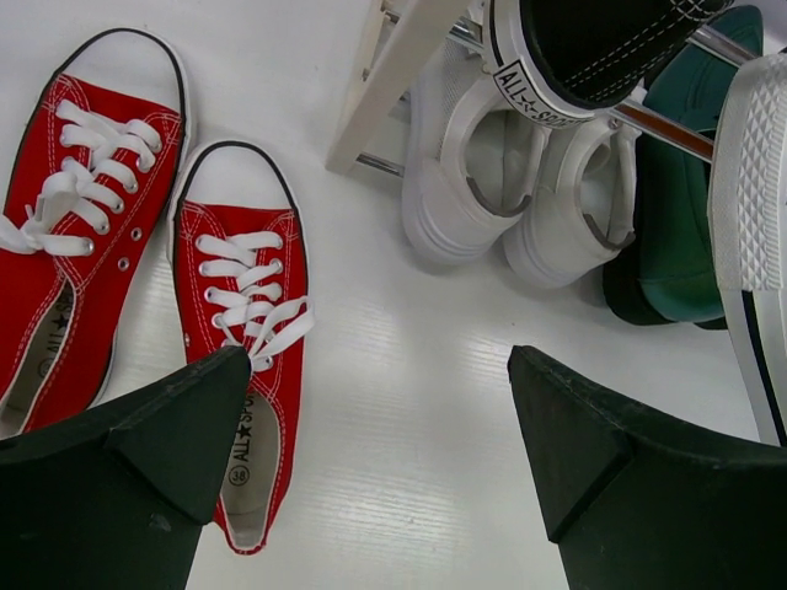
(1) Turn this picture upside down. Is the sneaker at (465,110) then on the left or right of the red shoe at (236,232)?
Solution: left
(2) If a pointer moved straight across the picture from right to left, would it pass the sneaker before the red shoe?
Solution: yes
